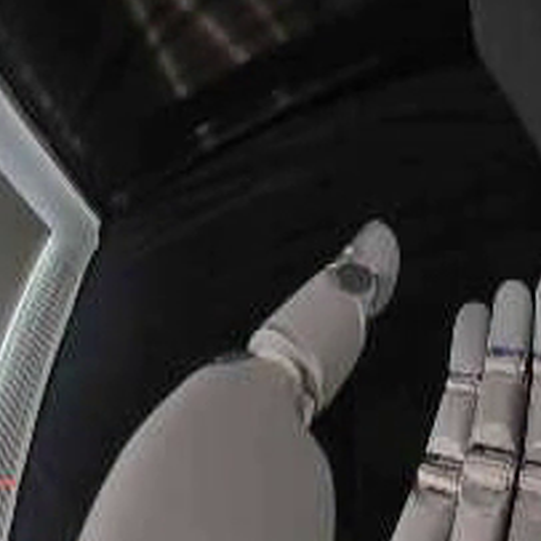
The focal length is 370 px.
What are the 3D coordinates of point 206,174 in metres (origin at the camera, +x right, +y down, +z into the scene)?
(-0.283, -0.338, 1.614)

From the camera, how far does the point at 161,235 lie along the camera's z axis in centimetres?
151.4

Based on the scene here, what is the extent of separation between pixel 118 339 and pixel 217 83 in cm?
87.3

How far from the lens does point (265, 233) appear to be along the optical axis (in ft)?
3.834

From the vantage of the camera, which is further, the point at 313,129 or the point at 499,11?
the point at 313,129

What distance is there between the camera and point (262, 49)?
1.358 metres

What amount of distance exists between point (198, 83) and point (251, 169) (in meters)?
0.380

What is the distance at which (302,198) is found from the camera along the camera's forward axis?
3.863ft

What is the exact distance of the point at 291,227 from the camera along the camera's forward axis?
111.7 cm

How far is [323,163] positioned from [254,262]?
0.369 m

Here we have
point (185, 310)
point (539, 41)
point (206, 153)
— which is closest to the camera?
point (539, 41)

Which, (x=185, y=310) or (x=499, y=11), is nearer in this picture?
(x=499, y=11)

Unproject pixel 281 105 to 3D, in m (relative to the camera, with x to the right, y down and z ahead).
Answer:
(0.027, -0.555, 1.513)

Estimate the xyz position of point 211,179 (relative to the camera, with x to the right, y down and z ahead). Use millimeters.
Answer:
(-250, -308, 1559)

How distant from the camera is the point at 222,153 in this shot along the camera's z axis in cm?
165.5

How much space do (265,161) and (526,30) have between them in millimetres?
1103

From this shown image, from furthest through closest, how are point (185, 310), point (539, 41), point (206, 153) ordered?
point (206, 153)
point (185, 310)
point (539, 41)

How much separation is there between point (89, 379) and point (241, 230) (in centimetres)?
69.9

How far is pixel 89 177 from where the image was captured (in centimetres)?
178.2

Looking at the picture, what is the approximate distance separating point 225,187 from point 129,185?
650mm

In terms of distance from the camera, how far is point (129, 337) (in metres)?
1.247

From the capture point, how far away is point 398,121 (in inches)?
46.12

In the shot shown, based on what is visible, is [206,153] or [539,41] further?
[206,153]
